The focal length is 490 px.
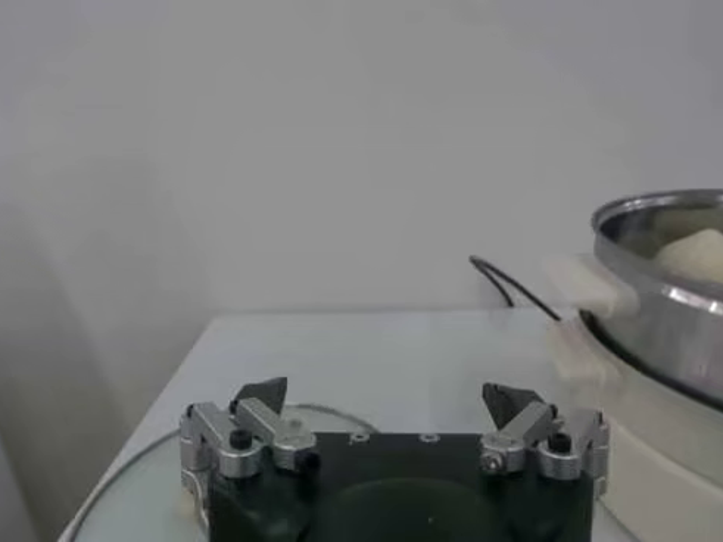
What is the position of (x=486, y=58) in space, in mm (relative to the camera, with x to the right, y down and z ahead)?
(156, -265, 602)

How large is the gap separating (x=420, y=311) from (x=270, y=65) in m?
0.398

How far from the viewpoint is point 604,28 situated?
22.91 inches

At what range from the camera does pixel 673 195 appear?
465 mm

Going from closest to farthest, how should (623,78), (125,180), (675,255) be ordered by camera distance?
(675,255) → (623,78) → (125,180)

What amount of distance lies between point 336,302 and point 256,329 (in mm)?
124

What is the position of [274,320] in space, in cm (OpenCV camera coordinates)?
(-13.0, 7.3, 72.2)

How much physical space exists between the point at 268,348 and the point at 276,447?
0.508 m

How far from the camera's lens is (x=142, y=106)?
63.8 cm

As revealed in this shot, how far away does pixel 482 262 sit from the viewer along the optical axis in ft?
2.249

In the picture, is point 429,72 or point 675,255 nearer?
point 675,255

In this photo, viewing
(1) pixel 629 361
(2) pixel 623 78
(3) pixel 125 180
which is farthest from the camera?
(3) pixel 125 180

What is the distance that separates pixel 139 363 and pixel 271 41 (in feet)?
1.745

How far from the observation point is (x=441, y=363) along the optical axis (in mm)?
603

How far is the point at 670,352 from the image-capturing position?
1.001 feet

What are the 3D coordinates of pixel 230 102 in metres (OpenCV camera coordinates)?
(-0.172, -0.220, 0.633)

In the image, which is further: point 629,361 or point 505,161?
point 505,161

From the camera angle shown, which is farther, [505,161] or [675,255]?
[505,161]

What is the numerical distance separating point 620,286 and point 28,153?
2.429 ft

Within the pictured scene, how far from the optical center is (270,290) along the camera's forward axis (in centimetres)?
73.2

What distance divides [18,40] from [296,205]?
407 mm

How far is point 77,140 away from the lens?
0.656m

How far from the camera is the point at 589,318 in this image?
0.385 metres
